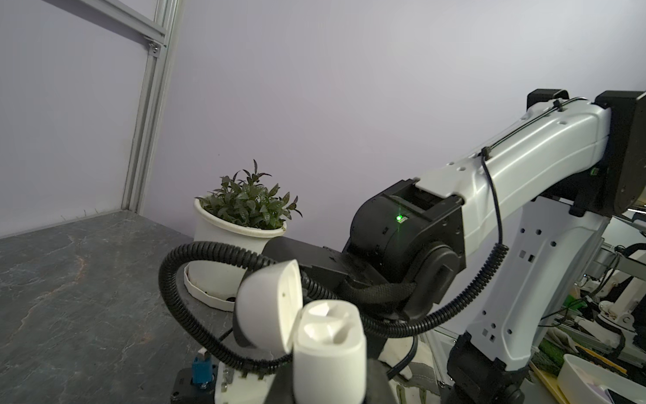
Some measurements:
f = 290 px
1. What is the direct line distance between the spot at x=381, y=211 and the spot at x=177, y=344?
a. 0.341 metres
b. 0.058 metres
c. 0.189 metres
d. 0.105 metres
a
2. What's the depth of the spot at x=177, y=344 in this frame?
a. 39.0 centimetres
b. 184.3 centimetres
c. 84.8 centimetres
a
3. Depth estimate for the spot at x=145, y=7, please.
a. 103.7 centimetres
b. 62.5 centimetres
b
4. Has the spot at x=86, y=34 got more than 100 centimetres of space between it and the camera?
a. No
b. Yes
a
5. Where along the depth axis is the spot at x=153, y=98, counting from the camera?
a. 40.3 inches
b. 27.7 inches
b
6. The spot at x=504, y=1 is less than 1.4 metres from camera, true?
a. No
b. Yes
b
